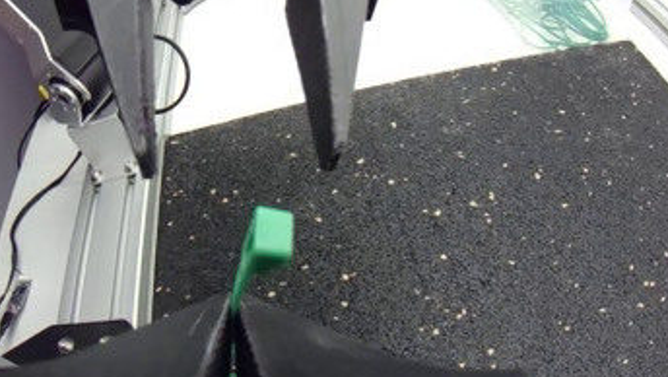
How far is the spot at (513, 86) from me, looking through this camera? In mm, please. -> 480
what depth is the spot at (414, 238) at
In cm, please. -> 38.5
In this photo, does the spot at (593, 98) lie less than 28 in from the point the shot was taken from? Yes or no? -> Yes.
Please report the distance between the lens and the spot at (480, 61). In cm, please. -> 52.5
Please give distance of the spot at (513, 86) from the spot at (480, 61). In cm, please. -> 6.6
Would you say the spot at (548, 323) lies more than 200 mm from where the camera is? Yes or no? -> Yes.
